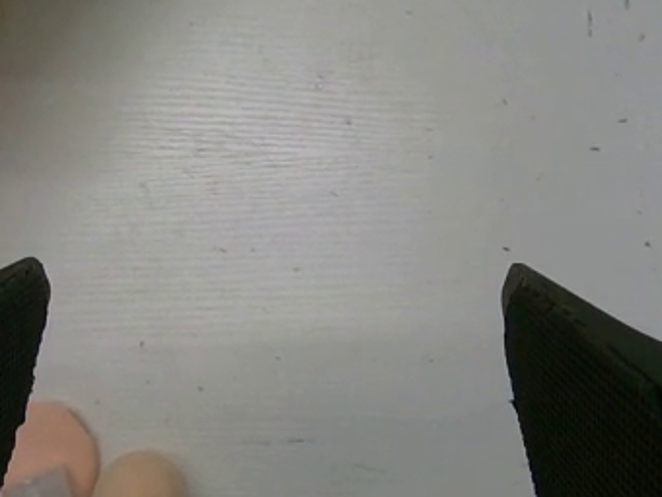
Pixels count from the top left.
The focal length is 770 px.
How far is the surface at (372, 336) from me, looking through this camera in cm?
About 37.6 cm.
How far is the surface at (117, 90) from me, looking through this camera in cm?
About 38.5 cm.
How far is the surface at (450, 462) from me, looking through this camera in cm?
About 37.0 cm.
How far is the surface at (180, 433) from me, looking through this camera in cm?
About 36.5 cm.
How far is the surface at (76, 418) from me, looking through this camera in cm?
About 35.9 cm.
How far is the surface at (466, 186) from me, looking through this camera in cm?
About 38.8 cm.
